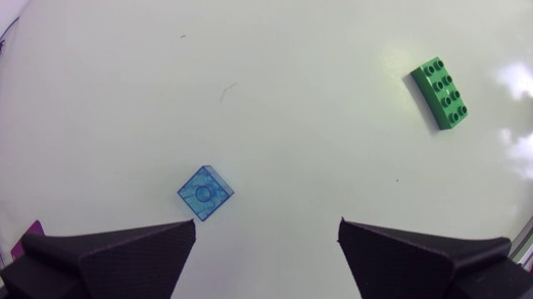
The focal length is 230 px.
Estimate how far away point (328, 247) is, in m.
0.187
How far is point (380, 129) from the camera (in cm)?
18.0
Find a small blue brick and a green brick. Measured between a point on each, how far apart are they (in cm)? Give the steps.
Small blue brick: pixel (205, 192), depth ≈ 17.1 cm
Green brick: pixel (439, 93), depth ≈ 15.6 cm
Gap in the image plane ≈ 21.7 cm
Depth gap = 17.1 − 15.6 = 1.5 cm
Total distance = √(gap in the image plane² + depth gap²) = √(21.7² + 1.5²) = 21.8 cm
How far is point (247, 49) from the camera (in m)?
0.186
